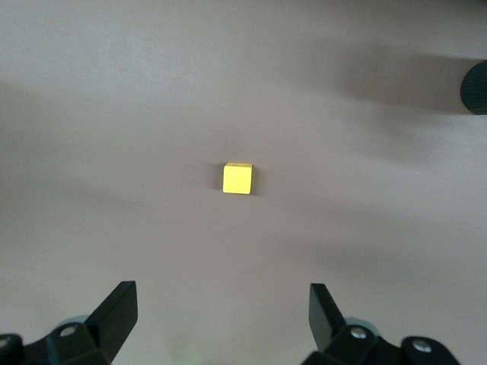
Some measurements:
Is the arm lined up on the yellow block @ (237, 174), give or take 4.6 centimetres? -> Yes
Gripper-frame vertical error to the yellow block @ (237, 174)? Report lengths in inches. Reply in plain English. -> In the gripper frame, the vertical correction needed to align with the yellow block @ (237, 174) is 1.3 inches up.
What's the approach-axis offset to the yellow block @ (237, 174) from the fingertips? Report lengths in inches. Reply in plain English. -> The approach depth from the fingertips to the yellow block @ (237, 174) is about 14.7 inches.
